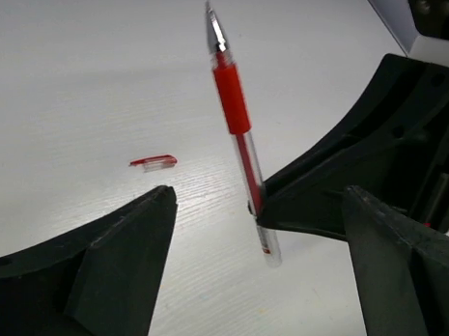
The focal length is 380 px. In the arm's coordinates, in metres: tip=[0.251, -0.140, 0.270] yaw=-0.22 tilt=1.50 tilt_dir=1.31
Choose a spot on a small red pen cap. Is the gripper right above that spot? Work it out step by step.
Small red pen cap: pixel (153, 162)
Where the gripper would land: (136, 316)
Gap right in the picture: about -0.013 m (measured parallel to the ground, though from here the point appears right of the landing spot)
Gap up in the picture: about 0.159 m
Picture right, in the arm's axes = (cos(yaw), sin(yaw)) = (cos(-0.22), sin(-0.22)) = (0.976, -0.218)
Picture up, in the arm's axes = (-sin(yaw), cos(yaw)) = (0.218, 0.976)
Move = gap right * picture right + gap up * picture up = -0.013 * (0.976, -0.218) + 0.159 * (0.218, 0.976) = (0.022, 0.158) m
Goal = tip + move = (0.251, -0.140) + (0.022, 0.158) = (0.273, 0.018) m
Length of the move = sqrt(0.022^2 + 0.158^2) = 0.160 m
Lined up (within 0.02 m)? 0.160 >= 0.02, so no
